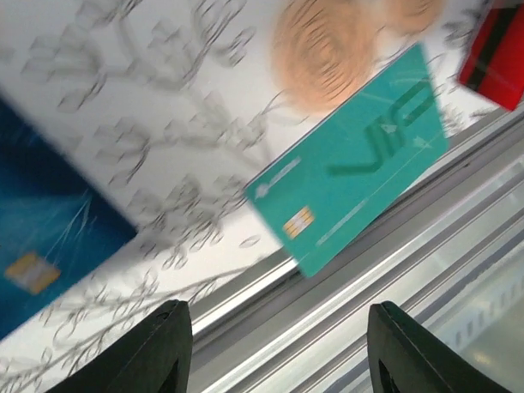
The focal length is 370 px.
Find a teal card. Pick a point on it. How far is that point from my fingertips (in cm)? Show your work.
Where the fingertips would meet: at (281, 320), depth ≈ 9.5 cm
Teal card: at (340, 178), depth ≈ 13.9 cm
Forward = object depth - fingertip depth = 13.9 - 9.5 = 4.4 cm
Right of the fingertips ≈ 2.3 cm
Down from the fingertips ≈ -3.7 cm
Distance = √(forward² + right² + down²) = √(4.4² + 2.3² + (-3.7)²) = 6.2 cm
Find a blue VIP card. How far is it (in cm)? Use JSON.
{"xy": [16, 227], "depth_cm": 9.2}
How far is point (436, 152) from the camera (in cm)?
16.2
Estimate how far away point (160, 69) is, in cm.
9.5
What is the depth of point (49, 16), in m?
0.08
